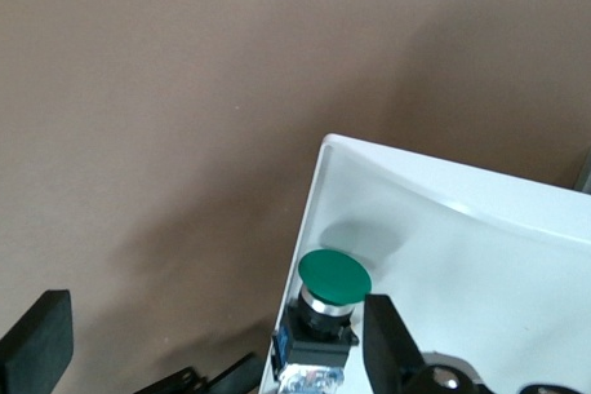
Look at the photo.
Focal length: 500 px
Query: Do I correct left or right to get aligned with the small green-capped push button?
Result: Right.
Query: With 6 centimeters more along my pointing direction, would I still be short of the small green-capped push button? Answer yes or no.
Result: Yes.
